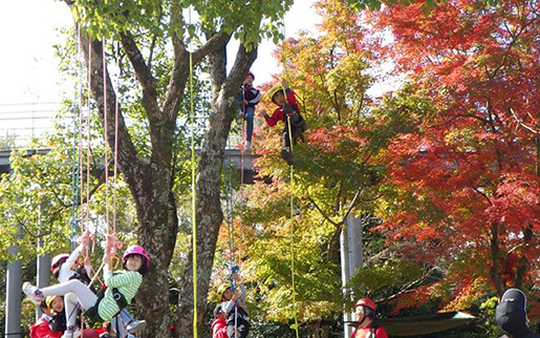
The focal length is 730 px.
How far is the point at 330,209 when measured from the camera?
31.8 ft

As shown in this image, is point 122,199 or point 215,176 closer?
point 215,176

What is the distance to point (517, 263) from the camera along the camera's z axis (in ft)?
28.9

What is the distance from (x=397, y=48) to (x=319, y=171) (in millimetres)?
1792

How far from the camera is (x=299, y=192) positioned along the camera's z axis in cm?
938

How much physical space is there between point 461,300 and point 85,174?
5269mm

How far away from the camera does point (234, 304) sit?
7.26 metres

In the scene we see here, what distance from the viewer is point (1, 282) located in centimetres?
1748

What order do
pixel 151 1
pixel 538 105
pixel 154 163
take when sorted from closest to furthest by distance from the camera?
1. pixel 151 1
2. pixel 154 163
3. pixel 538 105

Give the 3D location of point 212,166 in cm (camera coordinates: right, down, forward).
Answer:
(-52, -2, 664)

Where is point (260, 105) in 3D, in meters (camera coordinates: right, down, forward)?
(-0.13, -0.85, 9.80)

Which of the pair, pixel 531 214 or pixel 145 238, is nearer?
pixel 145 238

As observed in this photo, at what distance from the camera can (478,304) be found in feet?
44.6

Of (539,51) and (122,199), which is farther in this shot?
(122,199)

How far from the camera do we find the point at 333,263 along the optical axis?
10032mm

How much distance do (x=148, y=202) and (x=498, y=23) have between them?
4.48 meters

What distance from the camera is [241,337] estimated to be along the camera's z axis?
23.7 feet

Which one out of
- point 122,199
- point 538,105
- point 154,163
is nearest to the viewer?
point 154,163

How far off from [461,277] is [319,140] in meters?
2.35

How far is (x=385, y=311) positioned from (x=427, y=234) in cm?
567

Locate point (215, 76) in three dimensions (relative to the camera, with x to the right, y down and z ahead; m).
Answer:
(-0.52, -0.89, 7.01)

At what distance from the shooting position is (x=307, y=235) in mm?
9868

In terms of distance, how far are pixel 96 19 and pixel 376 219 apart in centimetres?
901
